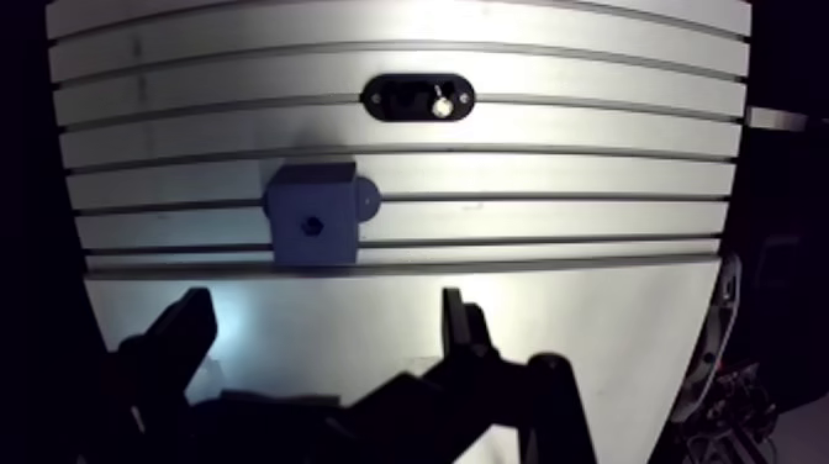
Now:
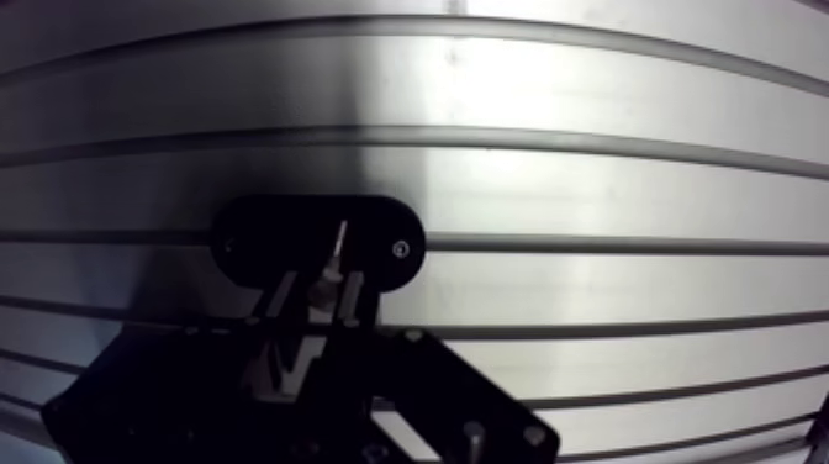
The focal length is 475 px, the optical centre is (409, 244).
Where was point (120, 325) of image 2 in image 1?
[282, 159]
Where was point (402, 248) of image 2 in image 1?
[465, 98]
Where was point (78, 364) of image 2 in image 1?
[236, 198]
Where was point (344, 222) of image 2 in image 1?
[436, 85]
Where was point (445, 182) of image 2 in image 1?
[483, 68]
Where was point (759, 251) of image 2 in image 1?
[651, 111]
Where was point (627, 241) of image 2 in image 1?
[573, 101]
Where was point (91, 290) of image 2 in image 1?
[264, 139]
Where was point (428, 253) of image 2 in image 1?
[474, 103]
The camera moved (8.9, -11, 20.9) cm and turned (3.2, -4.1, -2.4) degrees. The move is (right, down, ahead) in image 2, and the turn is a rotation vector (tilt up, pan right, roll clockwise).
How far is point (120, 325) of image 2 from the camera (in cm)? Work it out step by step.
Match in image 1: (282, 159)
Lens distortion: too large to triangulate
Estimated depth ~ 24.8 cm
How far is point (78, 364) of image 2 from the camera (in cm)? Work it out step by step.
Match in image 1: (236, 198)
Lens distortion: too large to triangulate
Estimated depth ~ 26.1 cm
